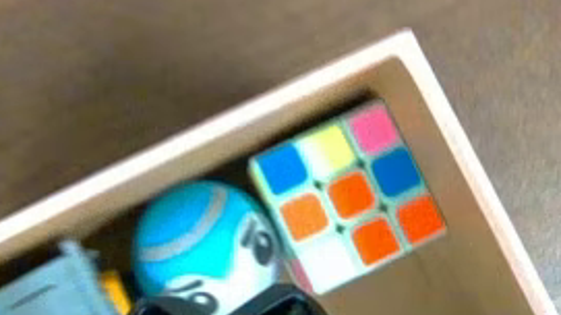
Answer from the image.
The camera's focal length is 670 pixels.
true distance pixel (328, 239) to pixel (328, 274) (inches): 0.5
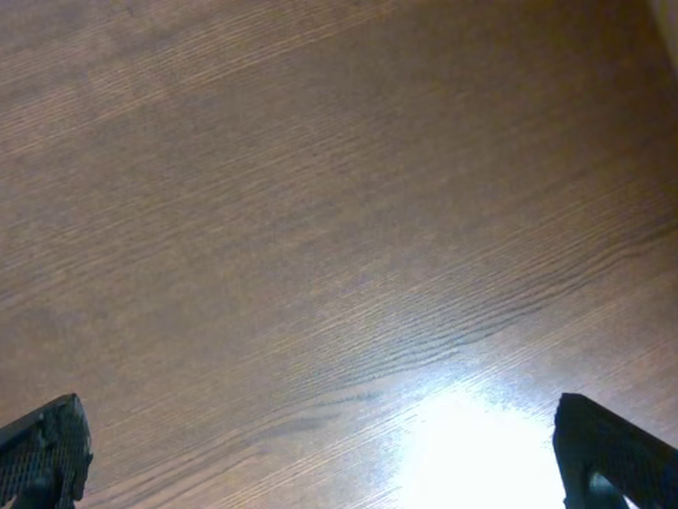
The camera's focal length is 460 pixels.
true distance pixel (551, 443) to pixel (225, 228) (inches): 12.7
